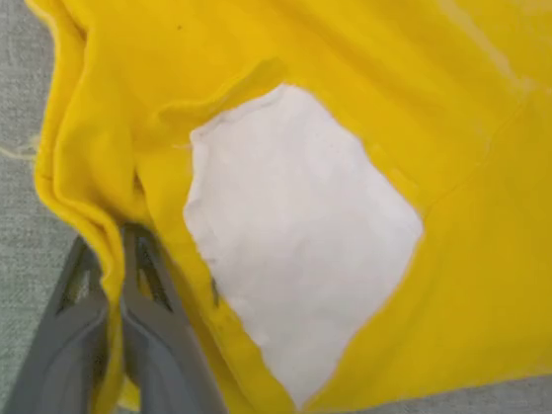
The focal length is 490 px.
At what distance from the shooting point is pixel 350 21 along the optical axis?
0.504 feet

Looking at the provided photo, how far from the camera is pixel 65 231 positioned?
10.5 cm

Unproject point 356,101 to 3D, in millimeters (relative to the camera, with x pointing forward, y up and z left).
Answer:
(151, 30, -22)

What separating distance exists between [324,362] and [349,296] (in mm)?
16

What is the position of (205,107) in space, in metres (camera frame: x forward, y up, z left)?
(0.119, 0.024, 0.017)

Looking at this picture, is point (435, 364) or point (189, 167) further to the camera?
point (435, 364)

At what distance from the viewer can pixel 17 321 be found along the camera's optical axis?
0.097 metres

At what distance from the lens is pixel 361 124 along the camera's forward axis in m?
0.148

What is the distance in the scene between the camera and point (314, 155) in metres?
0.131

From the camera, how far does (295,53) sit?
144 mm

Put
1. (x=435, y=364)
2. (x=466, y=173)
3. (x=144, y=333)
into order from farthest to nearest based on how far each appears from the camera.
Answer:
(x=466, y=173) → (x=435, y=364) → (x=144, y=333)

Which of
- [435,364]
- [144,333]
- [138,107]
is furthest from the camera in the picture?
[435,364]

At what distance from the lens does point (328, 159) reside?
132 millimetres

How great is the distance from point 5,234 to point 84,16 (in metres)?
0.054

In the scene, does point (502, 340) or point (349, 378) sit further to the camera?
point (502, 340)

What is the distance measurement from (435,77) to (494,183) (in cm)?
3.5

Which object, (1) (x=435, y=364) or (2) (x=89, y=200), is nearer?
(2) (x=89, y=200)

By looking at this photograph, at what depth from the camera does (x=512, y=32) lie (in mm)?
194

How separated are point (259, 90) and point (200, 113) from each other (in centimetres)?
2.0

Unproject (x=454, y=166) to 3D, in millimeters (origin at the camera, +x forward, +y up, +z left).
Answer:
(160, 12, -49)

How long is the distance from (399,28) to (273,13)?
4.2cm

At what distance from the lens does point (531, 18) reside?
7.87 inches
